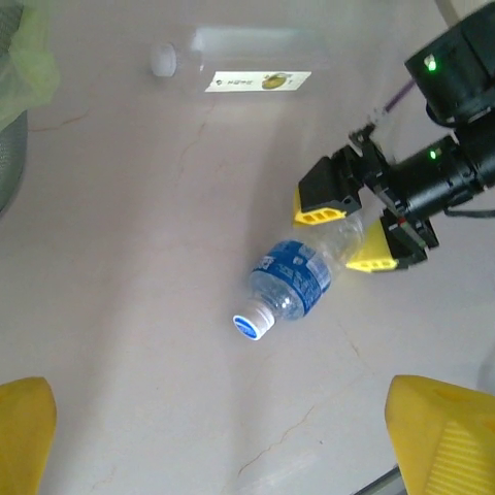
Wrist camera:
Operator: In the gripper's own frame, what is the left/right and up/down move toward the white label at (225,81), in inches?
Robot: right: 0.3, up: 1.7
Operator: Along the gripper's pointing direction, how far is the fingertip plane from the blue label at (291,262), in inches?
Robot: 9.8
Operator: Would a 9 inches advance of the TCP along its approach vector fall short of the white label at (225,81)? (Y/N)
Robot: Y
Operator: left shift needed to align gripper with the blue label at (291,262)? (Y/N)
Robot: N
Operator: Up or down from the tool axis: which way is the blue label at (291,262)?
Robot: down
